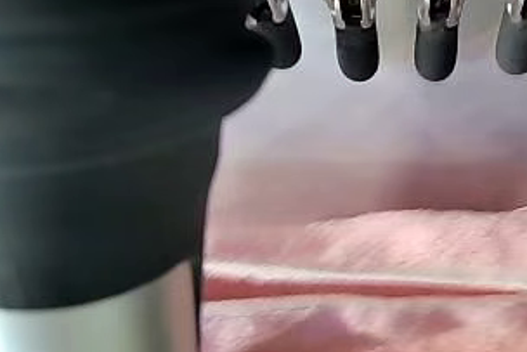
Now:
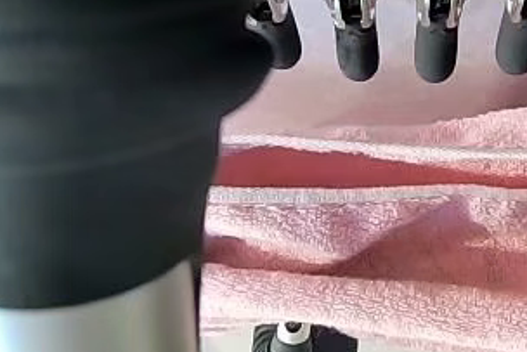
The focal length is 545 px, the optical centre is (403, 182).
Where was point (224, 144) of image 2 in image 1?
hidden
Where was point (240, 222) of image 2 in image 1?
hidden
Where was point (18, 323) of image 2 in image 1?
on the gripper
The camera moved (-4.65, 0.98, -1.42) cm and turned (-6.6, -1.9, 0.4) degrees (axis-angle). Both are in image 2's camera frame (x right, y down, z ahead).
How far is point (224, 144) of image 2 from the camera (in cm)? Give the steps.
Match in image 1: hidden, so can't triangulate
Depth ≈ 20.2 cm
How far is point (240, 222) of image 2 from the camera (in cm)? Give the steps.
Match in image 1: hidden, so can't triangulate
Depth ≈ 21.8 cm
